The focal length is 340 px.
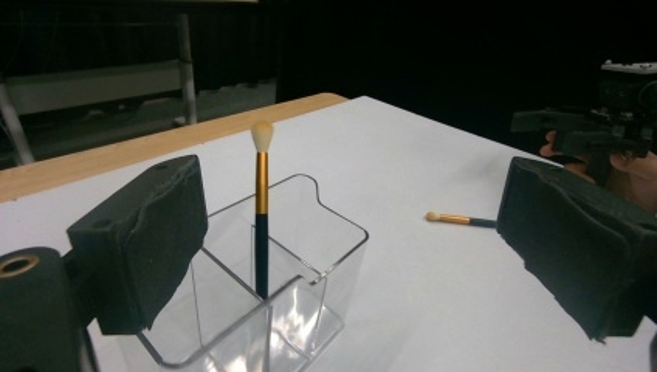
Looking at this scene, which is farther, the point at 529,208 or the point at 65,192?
the point at 65,192

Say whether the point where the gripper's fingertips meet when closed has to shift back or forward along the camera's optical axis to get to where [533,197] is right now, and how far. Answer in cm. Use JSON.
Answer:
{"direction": "back", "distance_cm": 3.0}

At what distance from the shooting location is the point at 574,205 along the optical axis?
0.231ft

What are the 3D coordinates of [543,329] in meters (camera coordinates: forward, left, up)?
(0.267, -0.172, -0.115)

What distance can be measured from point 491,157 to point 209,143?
0.434m

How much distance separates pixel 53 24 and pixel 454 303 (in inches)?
77.61

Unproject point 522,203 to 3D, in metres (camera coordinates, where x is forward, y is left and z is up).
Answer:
(0.086, -0.050, -0.004)

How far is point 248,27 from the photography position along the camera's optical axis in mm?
2387

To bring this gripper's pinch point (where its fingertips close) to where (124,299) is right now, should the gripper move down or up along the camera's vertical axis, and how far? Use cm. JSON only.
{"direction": "down", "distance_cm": 1.9}

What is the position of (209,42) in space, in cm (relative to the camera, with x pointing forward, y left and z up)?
(223.4, 79.1, 95.9)

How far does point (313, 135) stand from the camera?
52.5 cm

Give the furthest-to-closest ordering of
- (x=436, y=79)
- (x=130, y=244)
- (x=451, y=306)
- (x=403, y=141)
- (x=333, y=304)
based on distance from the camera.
(x=436, y=79) > (x=403, y=141) > (x=451, y=306) > (x=333, y=304) > (x=130, y=244)

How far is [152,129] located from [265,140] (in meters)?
1.942

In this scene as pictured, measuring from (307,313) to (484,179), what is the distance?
1.271 feet

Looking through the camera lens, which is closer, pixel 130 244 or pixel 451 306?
pixel 130 244

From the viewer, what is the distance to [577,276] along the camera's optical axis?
71mm

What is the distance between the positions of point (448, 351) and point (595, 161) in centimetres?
31.2

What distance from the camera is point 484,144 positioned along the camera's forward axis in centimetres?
58.3

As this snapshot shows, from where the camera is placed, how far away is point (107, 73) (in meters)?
1.486

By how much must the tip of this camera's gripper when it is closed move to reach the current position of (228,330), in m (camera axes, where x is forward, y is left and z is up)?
(0.012, 0.047, -0.051)

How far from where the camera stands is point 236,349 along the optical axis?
13.2 centimetres

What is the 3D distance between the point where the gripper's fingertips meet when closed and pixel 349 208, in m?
0.264

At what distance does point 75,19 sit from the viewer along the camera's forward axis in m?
1.514

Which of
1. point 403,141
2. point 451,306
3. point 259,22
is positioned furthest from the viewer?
point 259,22

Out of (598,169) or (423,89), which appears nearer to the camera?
(598,169)

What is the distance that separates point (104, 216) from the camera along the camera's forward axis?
0.202ft
